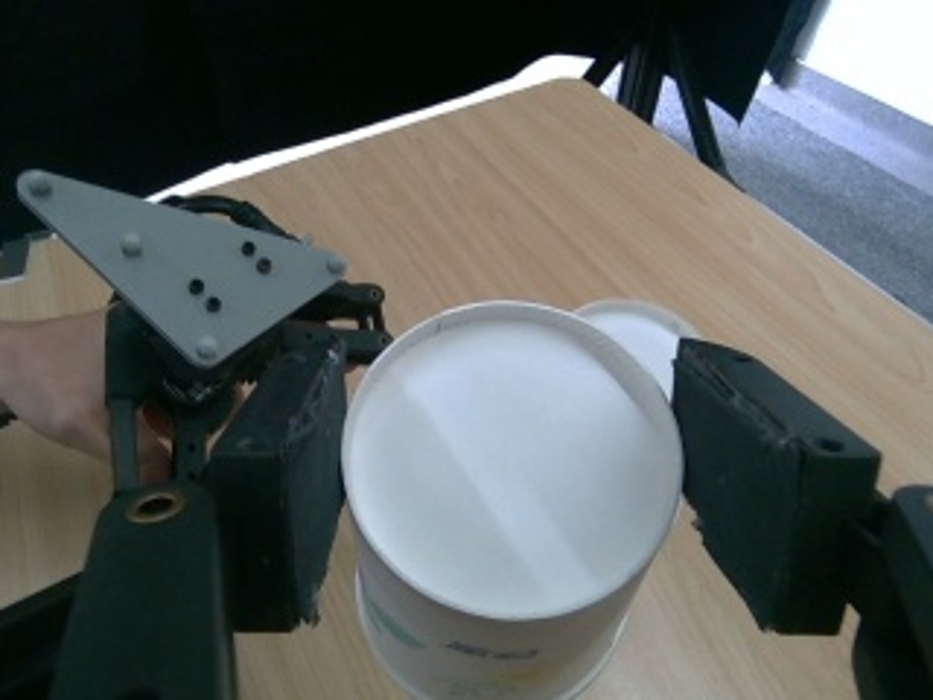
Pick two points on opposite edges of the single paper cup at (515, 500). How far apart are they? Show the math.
Real size ~ 4.5 cm
Edge pixels: (347, 498), (677, 503)
Size in pixels = sqrt((677 - 347)**2 + (503 - 498)**2) = 330 px
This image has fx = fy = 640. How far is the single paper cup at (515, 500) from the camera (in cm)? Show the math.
Depth = focal length * real size / size in pixels = 640 * 4.5 / 330 = 8.7 cm
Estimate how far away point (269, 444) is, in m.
0.070
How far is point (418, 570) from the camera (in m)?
0.081
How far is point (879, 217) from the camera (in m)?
1.463
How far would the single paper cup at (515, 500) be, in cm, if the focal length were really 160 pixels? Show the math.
Depth = focal length * real size / size in pixels = 160 * 4.5 / 330 = 2.2 cm
